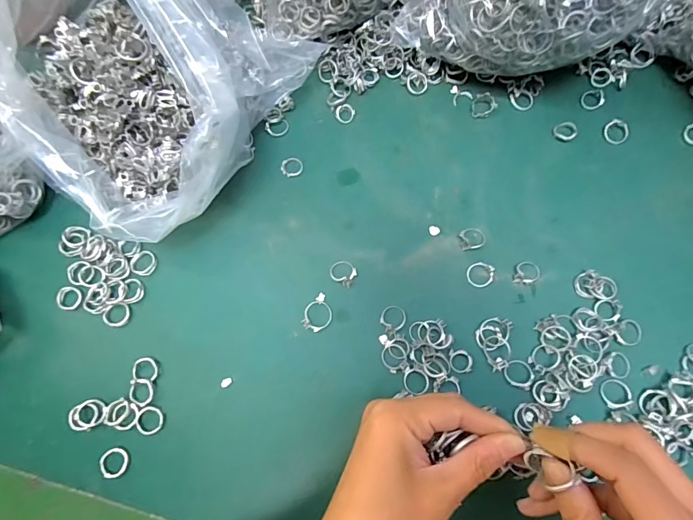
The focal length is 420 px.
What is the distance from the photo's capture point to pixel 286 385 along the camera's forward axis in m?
0.34

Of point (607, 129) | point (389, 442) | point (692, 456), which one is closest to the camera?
point (389, 442)

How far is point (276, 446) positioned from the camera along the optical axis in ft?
1.07

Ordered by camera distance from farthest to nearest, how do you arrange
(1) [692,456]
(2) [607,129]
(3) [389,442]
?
(2) [607,129] > (1) [692,456] > (3) [389,442]

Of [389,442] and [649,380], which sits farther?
[649,380]

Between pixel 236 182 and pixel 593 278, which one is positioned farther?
pixel 236 182

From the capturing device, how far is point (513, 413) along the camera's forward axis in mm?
324

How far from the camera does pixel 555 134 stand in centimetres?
40.4

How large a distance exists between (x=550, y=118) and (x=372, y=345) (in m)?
0.28

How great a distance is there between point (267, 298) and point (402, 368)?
128 millimetres

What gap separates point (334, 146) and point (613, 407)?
323mm

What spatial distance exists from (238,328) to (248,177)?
0.14 metres

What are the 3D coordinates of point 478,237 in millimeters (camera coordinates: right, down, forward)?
(117, -20, 373)

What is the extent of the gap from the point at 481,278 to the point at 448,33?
8.64 inches

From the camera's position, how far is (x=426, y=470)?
8.19 inches

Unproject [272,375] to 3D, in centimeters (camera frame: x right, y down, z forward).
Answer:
(-6.1, 9.5, 34.4)

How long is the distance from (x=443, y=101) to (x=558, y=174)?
0.432 ft

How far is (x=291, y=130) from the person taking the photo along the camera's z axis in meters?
0.42

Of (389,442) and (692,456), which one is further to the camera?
(692,456)

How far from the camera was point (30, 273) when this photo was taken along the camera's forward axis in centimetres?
37.4

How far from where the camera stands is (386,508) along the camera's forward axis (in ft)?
0.64

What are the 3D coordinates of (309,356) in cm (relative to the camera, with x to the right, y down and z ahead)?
(-3.1, 8.0, 34.8)

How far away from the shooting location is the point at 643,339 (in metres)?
0.34
